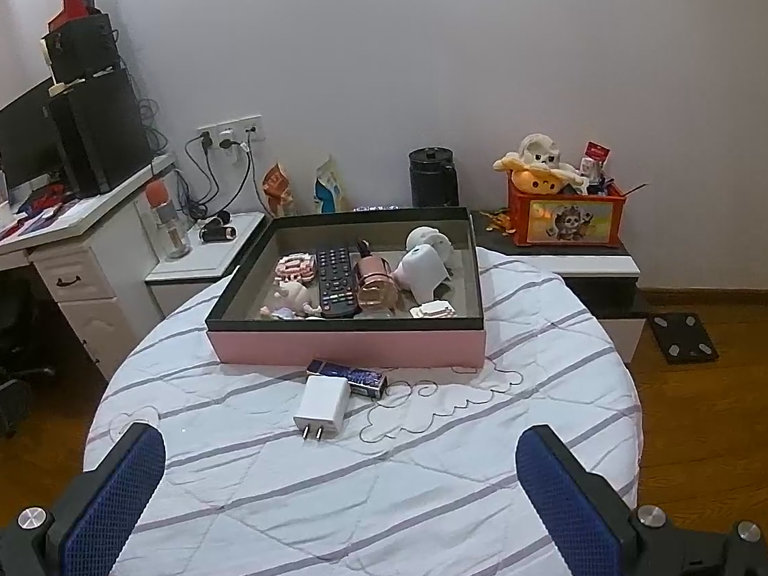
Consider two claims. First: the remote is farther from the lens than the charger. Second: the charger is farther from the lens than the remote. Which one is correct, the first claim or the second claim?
the first claim

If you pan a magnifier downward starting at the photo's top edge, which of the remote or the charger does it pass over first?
the remote

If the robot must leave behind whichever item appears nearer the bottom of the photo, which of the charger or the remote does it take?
the remote

